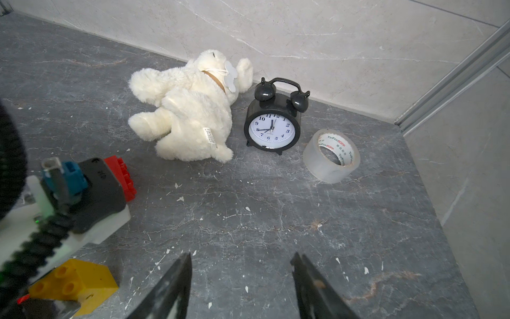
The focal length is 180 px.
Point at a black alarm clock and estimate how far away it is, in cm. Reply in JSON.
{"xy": [275, 110], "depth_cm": 28.5}
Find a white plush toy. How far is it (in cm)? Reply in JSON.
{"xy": [194, 92], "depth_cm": 24.8}
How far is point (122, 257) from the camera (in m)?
0.23
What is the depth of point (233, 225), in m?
0.28
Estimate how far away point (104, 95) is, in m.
0.37
